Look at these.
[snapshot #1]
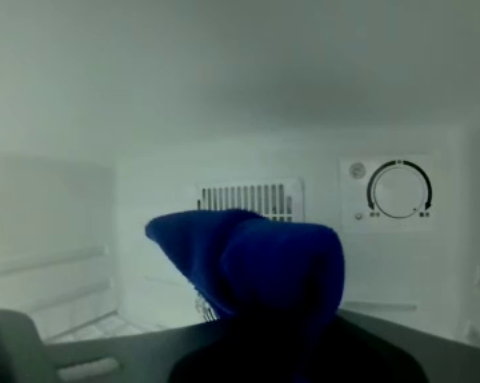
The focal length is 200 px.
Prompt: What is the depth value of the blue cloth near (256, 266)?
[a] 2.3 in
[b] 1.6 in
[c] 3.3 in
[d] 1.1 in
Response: [c] 3.3 in

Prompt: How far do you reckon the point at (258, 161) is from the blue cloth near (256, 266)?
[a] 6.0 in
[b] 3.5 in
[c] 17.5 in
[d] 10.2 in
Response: [b] 3.5 in

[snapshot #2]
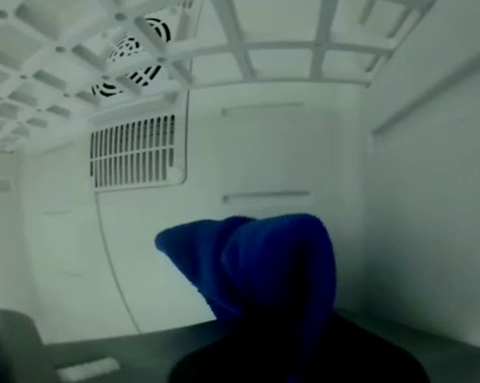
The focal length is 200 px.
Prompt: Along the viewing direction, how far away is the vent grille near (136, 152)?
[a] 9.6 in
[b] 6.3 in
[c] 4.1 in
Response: [b] 6.3 in

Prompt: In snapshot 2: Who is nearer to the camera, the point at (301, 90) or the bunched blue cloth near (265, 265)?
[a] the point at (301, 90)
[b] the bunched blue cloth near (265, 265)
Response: [b] the bunched blue cloth near (265, 265)

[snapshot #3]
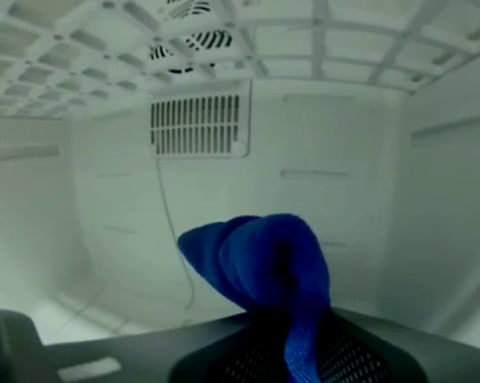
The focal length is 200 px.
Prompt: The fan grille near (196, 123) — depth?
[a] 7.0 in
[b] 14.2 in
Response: [a] 7.0 in

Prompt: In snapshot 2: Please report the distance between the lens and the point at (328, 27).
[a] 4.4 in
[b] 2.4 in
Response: [b] 2.4 in

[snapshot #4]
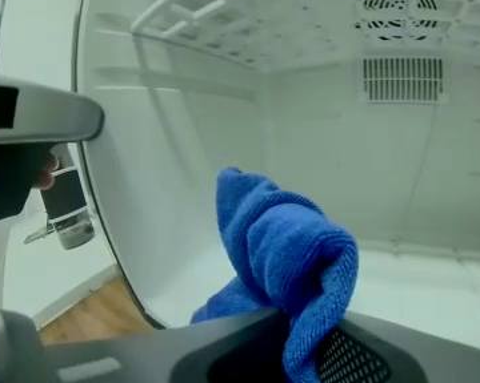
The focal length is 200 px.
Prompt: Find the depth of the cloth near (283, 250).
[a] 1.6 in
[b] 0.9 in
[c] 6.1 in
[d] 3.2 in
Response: [d] 3.2 in

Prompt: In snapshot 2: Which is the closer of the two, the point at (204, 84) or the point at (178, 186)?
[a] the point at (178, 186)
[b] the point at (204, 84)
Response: [b] the point at (204, 84)

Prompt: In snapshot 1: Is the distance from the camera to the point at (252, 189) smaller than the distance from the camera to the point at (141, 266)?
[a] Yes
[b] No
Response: [a] Yes

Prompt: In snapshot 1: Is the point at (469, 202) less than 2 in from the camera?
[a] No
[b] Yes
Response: [a] No

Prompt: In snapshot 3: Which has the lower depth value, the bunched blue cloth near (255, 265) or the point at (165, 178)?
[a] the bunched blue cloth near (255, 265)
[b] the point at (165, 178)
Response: [a] the bunched blue cloth near (255, 265)

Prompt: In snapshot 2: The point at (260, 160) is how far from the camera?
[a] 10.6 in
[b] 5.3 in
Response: [b] 5.3 in

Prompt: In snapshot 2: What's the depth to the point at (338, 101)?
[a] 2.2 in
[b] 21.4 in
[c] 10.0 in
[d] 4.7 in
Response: [d] 4.7 in

